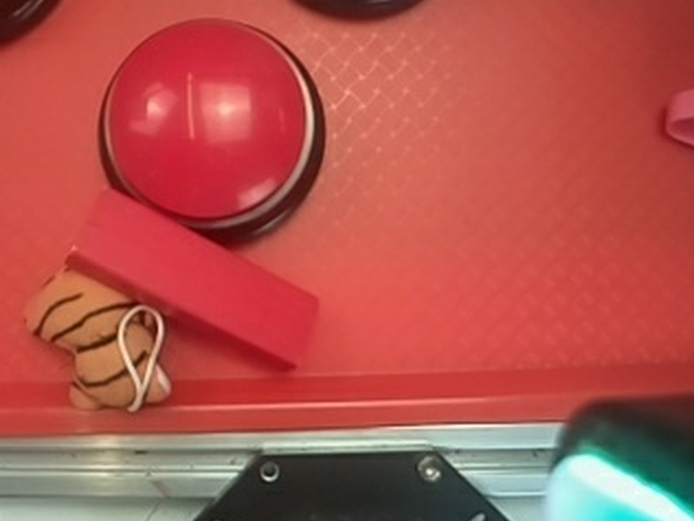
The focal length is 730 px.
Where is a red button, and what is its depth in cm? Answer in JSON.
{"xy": [207, 119], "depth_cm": 25.7}
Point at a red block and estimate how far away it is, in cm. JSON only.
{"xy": [194, 282], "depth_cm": 26.1}
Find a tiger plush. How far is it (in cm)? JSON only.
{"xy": [99, 341], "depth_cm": 25.9}
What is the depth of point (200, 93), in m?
0.256
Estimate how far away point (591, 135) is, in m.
0.293
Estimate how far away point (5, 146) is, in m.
0.291
